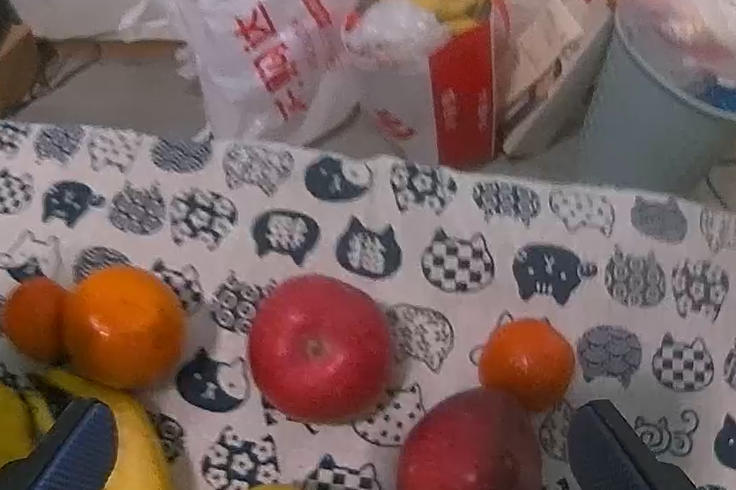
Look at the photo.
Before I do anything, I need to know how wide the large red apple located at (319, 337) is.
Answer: 6.5 centimeters
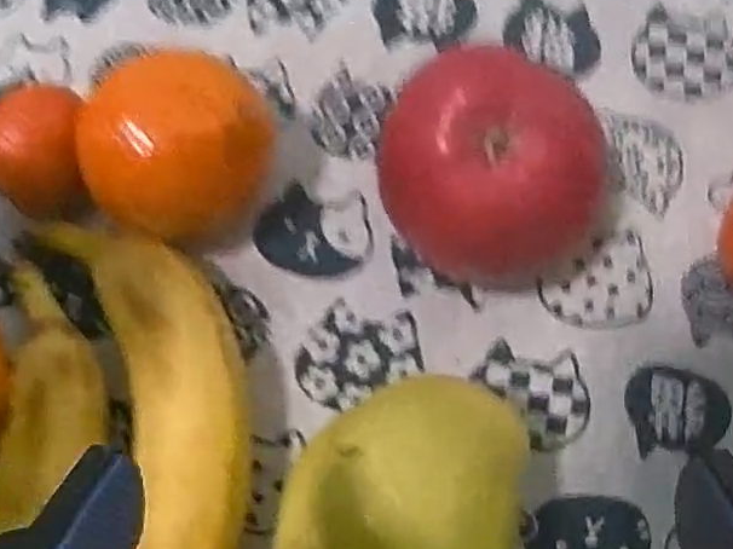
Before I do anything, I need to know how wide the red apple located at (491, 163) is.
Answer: 6.7 centimeters
